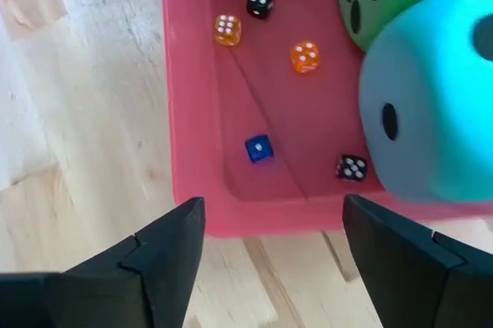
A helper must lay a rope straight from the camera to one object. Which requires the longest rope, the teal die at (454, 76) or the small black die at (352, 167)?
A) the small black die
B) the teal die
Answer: A) the small black die
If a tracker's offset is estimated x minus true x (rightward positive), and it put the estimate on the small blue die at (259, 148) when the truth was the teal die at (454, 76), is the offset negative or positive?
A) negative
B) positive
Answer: A) negative
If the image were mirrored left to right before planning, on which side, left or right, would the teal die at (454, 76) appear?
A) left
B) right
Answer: A) left
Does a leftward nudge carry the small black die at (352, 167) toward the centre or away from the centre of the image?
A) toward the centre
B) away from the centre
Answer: A) toward the centre
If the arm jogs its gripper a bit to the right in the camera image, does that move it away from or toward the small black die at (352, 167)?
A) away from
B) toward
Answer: B) toward
